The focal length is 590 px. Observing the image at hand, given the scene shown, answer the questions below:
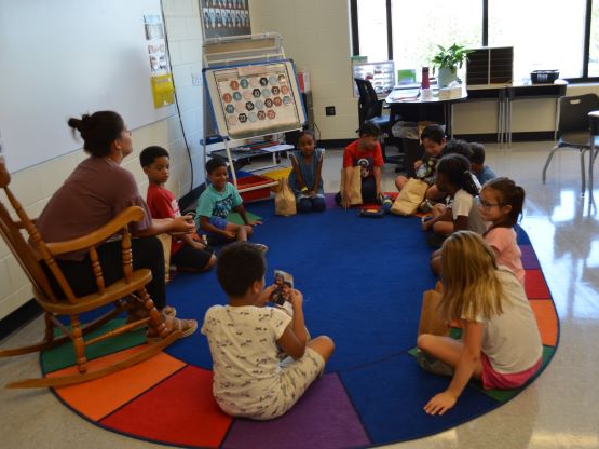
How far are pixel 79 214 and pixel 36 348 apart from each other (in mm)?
781

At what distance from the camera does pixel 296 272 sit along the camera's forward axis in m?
3.63

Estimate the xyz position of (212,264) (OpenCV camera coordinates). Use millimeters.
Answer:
(-560, 259, 3755)

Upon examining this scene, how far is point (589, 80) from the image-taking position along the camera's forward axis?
7.09 metres

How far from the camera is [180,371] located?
260 centimetres

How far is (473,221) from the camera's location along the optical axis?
3.34m

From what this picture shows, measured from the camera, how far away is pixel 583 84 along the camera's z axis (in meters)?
7.03

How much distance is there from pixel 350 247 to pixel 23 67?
2.28 m

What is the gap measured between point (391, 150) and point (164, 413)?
542cm

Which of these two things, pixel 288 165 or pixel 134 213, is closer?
pixel 134 213

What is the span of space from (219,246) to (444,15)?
4.70 metres

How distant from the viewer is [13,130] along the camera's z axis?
3.16 m

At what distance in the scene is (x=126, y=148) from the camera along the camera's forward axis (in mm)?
2733

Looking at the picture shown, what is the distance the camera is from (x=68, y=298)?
249 cm

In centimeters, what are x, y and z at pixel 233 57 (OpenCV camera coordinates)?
(-62, -158, 556)

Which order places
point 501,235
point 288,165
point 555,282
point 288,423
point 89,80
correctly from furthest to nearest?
point 288,165, point 89,80, point 555,282, point 501,235, point 288,423

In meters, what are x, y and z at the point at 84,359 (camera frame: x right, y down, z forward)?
(-0.95, 0.60, 2.58)

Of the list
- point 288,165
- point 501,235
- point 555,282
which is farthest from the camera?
point 288,165

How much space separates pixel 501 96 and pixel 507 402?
5.31 meters

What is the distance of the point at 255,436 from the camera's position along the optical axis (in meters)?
2.14

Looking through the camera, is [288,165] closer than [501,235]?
No

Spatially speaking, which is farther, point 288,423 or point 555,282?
point 555,282

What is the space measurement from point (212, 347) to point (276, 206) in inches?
111
